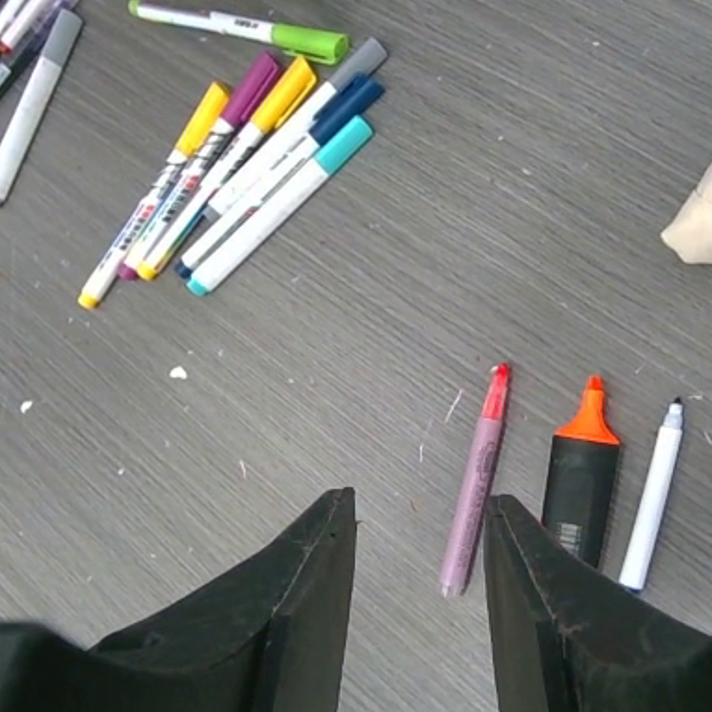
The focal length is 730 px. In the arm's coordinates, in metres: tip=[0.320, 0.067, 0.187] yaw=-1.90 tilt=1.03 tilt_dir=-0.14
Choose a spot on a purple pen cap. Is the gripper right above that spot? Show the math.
Purple pen cap: at (263, 73)
Spot straight below the gripper: (542, 512)
Gap right in the image ≈ -0.136 m
Gap up in the image ≈ 0.223 m
Image right, in the arm's axes = (cos(yaw), sin(yaw)) = (cos(-1.90), sin(-1.90)) = (-0.323, -0.946)
Image up, in the arm's axes = (-sin(yaw), cos(yaw)) = (0.946, -0.323)
Move = gap right × image right + gap up × image up = -0.136 × (-0.323, -0.946) + 0.223 × (0.946, -0.323) = (0.255, 0.057) m
Target = tip + move = (0.320, 0.067) + (0.255, 0.057) = (0.575, 0.124) m
Length of the move = √(0.255² + 0.057²) = 0.261 m
Lined up (within 0.02 m)? 0.261 ≥ 0.02, so no
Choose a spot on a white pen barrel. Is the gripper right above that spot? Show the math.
White pen barrel: at (659, 476)
Spot straight below the gripper: (542, 512)
Gap right in the image ≈ 0.049 m
Gap up in the image ≈ 0.015 m
Image right, in the arm's axes = (cos(yaw), sin(yaw)) = (cos(-1.90), sin(-1.90)) = (-0.323, -0.946)
Image up, in the arm's axes = (-sin(yaw), cos(yaw)) = (0.946, -0.323)
Move = gap right × image right + gap up × image up = 0.049 × (-0.323, -0.946) + 0.015 × (0.946, -0.323) = (-0.002, -0.051) m
Target = tip + move = (0.320, 0.067) + (-0.002, -0.051) = (0.318, 0.016) m
Length of the move = √((-0.002)² + (-0.051)²) = 0.051 m
Lined up (within 0.02 m)? 0.051 ≥ 0.02, so no
